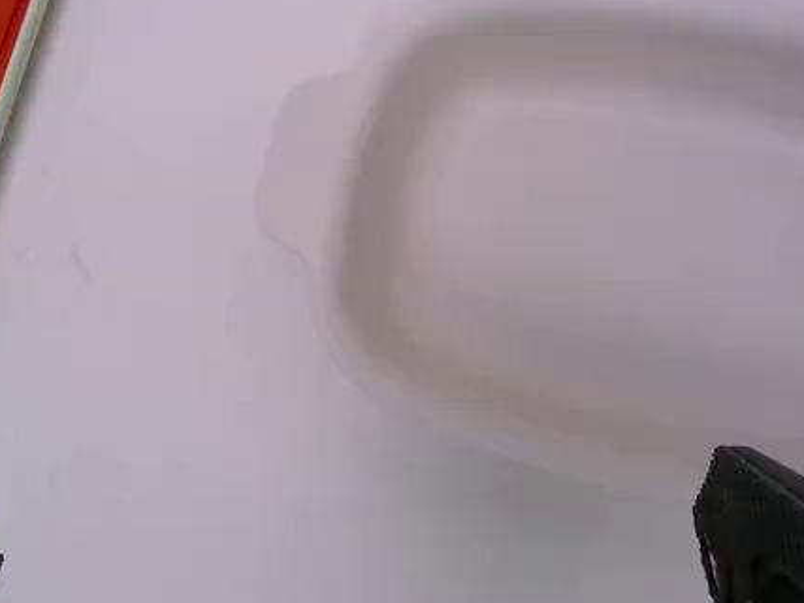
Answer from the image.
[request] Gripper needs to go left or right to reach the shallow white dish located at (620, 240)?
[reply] right
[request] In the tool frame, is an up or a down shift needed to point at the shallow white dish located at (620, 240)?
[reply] down
